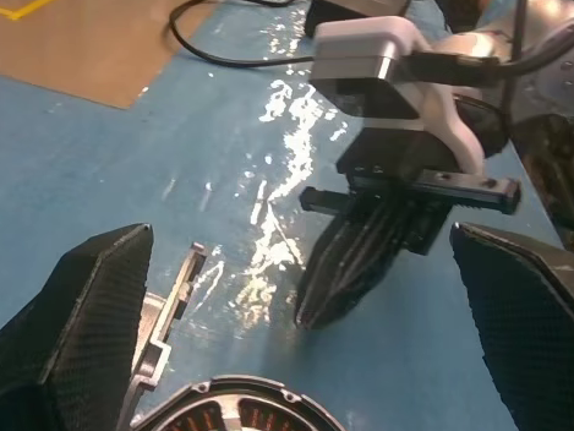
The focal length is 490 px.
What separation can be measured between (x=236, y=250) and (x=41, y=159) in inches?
5.39

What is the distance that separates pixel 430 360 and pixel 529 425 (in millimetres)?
176

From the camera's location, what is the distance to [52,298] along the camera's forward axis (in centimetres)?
6.8

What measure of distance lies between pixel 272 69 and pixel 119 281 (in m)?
0.412

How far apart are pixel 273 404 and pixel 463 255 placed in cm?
10.7

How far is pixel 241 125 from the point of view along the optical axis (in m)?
0.378

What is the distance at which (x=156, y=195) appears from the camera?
0.963 ft

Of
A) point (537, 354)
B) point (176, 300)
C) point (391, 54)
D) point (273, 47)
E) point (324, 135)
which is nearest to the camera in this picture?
point (537, 354)

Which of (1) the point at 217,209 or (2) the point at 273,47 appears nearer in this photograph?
(1) the point at 217,209

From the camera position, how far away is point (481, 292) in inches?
3.75

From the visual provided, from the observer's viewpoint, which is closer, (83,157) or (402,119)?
(402,119)

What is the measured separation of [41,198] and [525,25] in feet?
0.926

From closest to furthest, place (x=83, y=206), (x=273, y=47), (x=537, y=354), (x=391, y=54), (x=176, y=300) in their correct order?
(x=537, y=354)
(x=176, y=300)
(x=391, y=54)
(x=83, y=206)
(x=273, y=47)

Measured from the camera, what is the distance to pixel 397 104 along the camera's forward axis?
21.0 cm

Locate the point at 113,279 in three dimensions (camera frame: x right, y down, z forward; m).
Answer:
(-0.029, 0.011, 0.080)

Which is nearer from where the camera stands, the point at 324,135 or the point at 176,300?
the point at 176,300

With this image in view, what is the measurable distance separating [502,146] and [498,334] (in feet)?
0.604

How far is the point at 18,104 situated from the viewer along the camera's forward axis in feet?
1.065

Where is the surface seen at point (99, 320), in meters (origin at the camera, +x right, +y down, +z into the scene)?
(-0.029, 0.016, 0.073)

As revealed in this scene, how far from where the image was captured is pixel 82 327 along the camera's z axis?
67mm

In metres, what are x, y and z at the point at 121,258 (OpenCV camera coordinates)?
(-0.030, 0.008, 0.085)

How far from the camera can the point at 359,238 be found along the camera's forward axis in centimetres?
22.2

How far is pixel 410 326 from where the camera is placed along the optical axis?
262 mm
